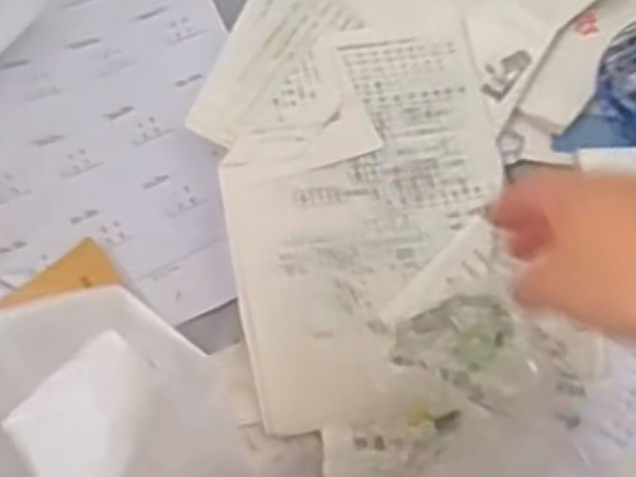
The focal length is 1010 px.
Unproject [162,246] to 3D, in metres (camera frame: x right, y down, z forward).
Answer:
(-0.101, 0.005, 0.652)

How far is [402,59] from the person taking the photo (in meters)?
0.699

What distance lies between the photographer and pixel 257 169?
0.639m

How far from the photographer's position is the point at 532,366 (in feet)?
1.845

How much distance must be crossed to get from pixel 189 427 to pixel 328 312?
224 millimetres

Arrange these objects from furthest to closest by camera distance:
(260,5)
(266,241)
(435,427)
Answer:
(260,5) → (266,241) → (435,427)

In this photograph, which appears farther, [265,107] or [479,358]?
[265,107]

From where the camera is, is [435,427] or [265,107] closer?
[435,427]

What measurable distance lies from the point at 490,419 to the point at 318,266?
0.479 feet

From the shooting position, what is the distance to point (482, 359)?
559 millimetres

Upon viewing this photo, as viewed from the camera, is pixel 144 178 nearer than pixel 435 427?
No

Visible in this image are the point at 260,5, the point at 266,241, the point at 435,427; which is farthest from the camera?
the point at 260,5

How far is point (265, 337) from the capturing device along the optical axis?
0.610 meters

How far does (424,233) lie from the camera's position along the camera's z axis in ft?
2.142

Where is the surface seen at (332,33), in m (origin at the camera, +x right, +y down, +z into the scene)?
(0.010, -0.142, 0.695)

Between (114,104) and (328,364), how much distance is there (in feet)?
0.763

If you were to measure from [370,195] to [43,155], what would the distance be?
0.719 ft

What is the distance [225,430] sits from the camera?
419 mm

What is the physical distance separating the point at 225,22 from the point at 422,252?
0.212m

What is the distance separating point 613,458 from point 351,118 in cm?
26.5

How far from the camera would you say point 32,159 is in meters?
0.659

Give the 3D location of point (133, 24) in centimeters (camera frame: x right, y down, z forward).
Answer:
(-12.9, -15.0, 69.3)

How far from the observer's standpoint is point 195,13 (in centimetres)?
69.8
